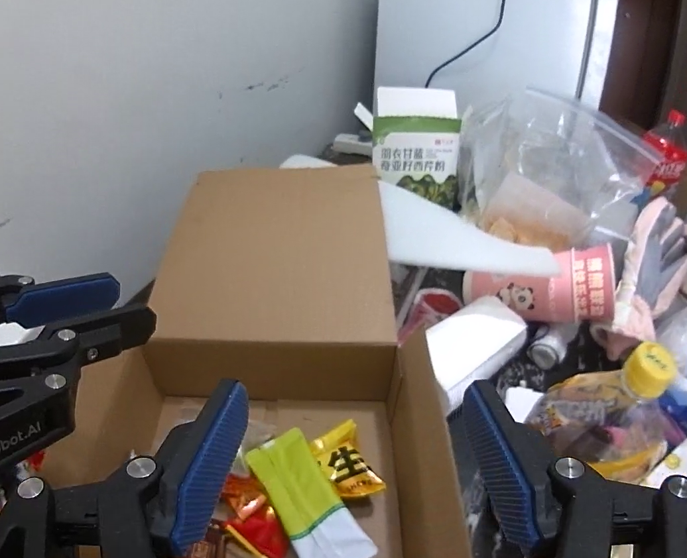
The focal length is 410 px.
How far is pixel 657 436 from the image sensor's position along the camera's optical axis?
0.614 ft

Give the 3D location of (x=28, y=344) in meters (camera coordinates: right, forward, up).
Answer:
(-0.105, 0.104, -0.022)

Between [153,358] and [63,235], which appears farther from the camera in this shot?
[63,235]

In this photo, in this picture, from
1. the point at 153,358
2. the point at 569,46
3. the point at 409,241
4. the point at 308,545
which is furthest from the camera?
the point at 569,46

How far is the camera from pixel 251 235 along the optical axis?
41.5 centimetres

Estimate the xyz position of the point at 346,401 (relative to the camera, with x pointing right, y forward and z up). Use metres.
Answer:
(0.003, 0.388, -0.120)

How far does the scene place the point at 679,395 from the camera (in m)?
0.291

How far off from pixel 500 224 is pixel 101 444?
519 millimetres

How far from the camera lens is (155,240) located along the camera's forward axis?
1.763 feet

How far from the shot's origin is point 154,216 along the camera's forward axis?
524 mm

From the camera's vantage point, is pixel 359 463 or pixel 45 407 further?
pixel 359 463

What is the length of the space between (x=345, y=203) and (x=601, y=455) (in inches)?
13.87

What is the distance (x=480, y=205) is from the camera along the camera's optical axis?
0.574m

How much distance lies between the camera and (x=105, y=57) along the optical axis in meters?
0.357

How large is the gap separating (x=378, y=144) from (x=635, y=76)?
3.420 m

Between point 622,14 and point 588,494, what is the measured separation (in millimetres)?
3816

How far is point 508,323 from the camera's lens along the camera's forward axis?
39.6 centimetres

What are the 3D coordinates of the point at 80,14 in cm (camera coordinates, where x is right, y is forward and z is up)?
(-28.4, 30.0, 28.2)

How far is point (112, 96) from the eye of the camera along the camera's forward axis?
1.279ft

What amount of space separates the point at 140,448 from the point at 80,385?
0.317 ft

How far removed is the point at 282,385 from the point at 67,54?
0.416 metres

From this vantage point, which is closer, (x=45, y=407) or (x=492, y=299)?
(x=45, y=407)

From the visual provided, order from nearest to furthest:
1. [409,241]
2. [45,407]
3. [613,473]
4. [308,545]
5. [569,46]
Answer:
[45,407]
[613,473]
[308,545]
[409,241]
[569,46]
